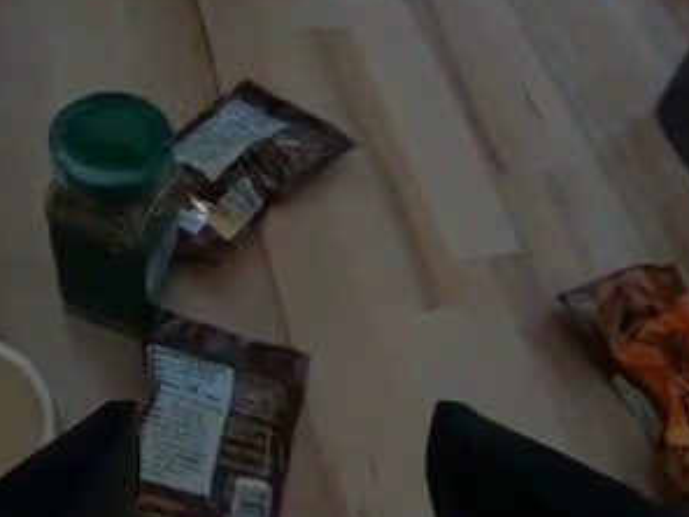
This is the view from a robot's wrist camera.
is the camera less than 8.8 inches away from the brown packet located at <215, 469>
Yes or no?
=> No
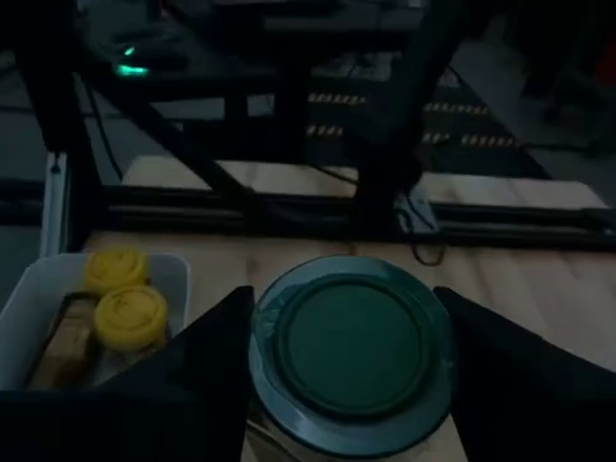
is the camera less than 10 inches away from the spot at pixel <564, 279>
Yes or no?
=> No
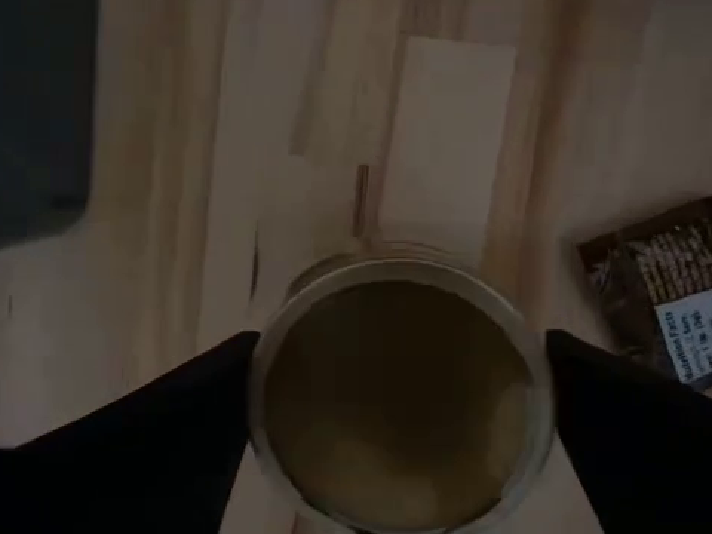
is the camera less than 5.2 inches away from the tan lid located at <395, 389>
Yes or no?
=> Yes
